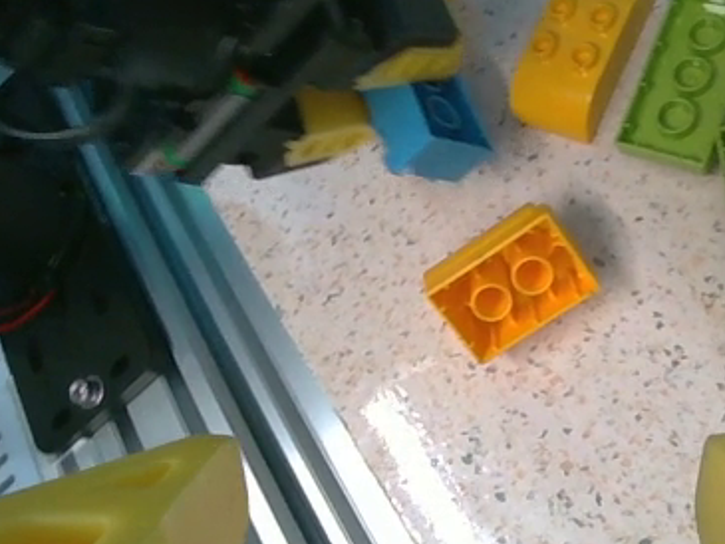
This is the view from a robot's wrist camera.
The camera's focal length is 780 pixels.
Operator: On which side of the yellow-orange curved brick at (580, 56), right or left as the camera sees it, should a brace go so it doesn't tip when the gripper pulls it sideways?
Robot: left
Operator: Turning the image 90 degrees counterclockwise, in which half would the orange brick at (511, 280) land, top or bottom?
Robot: top
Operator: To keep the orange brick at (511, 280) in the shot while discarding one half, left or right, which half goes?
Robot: left
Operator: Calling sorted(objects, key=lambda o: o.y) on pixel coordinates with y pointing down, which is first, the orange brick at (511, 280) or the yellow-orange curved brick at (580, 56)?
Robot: the yellow-orange curved brick
